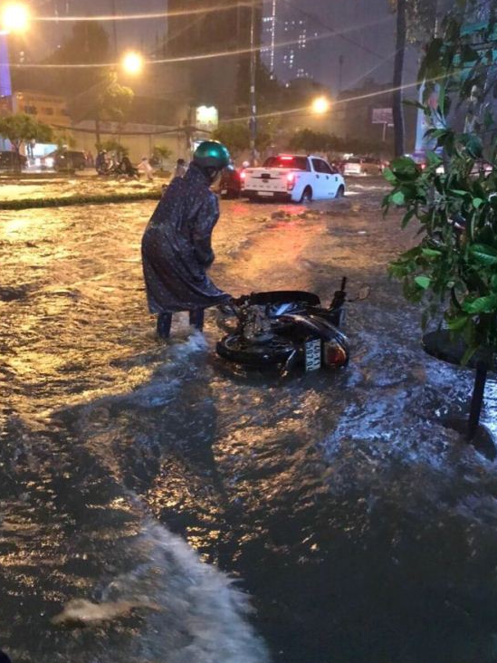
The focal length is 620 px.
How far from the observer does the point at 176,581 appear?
2893 mm

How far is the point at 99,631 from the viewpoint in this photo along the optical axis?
258 centimetres

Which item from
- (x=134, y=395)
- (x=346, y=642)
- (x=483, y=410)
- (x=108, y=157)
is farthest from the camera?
(x=108, y=157)

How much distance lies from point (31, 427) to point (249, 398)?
168 centimetres

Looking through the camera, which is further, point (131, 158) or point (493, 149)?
point (131, 158)

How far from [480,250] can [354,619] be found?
158 centimetres

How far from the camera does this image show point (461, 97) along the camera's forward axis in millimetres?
2179

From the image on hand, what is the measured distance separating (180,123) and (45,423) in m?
49.2

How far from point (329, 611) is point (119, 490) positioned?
61.2 inches

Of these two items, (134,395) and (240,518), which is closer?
(240,518)

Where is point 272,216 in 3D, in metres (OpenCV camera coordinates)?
(0.68, -3.20, 17.25)

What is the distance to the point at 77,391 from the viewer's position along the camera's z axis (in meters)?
5.09

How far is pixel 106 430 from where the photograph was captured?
4.41 metres

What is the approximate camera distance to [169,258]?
603 cm

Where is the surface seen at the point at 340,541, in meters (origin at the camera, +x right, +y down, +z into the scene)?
(0.46, 1.05, 3.10)

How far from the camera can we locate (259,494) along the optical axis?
3.62 m

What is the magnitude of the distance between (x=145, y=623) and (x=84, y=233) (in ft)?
38.2

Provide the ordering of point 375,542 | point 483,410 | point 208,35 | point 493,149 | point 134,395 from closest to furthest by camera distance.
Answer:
point 493,149, point 375,542, point 483,410, point 134,395, point 208,35

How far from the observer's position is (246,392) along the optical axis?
16.9ft

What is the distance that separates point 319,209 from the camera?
1939cm

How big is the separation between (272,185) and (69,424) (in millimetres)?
16887

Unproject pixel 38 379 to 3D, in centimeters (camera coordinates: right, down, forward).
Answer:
(-183, 41, 537)
